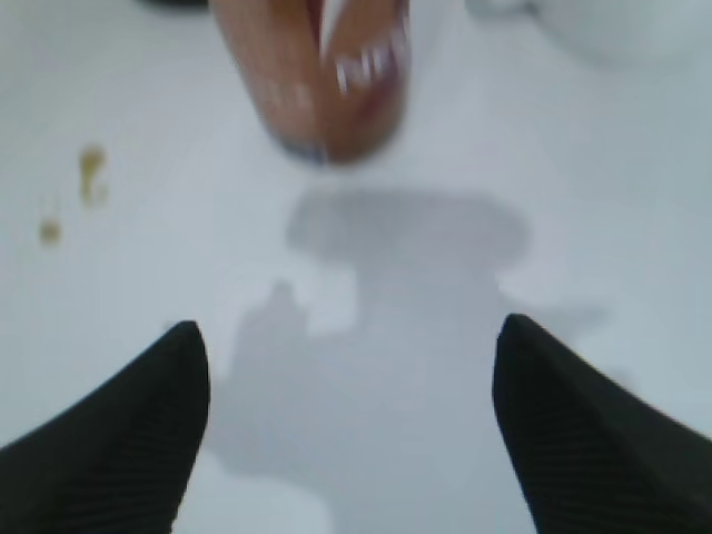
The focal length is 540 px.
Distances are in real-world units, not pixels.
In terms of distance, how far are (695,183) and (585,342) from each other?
7.5cm

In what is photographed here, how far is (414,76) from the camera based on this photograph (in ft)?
0.787

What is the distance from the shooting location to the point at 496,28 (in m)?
0.249

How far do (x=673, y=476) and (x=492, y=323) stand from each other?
10.9 cm

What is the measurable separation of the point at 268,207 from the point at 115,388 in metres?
0.126

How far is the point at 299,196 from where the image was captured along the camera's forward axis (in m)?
0.210

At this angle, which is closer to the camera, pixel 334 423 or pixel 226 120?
pixel 334 423

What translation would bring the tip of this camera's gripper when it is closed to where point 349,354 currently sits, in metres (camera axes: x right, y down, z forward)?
(-0.002, 0.009, 0.052)

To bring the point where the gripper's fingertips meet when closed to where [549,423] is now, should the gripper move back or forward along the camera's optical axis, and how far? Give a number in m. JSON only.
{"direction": "back", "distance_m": 0.028}

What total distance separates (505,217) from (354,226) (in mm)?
54

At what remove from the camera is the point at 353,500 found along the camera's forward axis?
0.151m

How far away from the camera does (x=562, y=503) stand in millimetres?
89

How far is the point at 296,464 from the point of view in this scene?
0.158 meters

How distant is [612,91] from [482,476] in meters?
0.157

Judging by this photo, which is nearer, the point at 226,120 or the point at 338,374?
the point at 338,374

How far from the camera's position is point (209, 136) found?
23.1 cm

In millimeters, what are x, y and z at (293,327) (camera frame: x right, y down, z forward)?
(-22, 27, 181)

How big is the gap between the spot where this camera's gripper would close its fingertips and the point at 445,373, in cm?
5.5

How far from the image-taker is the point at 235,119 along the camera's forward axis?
0.774ft

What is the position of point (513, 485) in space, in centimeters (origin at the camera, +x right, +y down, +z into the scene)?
(4.2, 6.5, 14.9)

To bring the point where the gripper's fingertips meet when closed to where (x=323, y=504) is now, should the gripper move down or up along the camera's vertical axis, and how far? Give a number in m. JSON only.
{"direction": "down", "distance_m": 0.046}

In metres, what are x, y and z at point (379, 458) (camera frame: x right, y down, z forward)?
(0.006, 0.060, 0.156)

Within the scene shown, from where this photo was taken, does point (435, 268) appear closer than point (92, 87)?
Yes

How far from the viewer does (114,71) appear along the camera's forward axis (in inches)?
10.40
